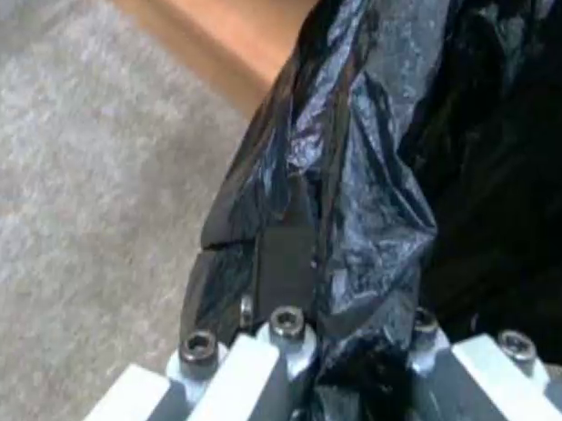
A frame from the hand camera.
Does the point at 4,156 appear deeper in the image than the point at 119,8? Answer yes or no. no
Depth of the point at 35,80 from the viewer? 47 centimeters
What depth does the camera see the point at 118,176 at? 45 centimeters
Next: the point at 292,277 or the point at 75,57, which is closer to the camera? the point at 292,277
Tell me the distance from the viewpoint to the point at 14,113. 45 centimeters
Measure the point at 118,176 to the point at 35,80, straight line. 13 centimeters
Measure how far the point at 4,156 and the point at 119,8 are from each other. 20 centimeters
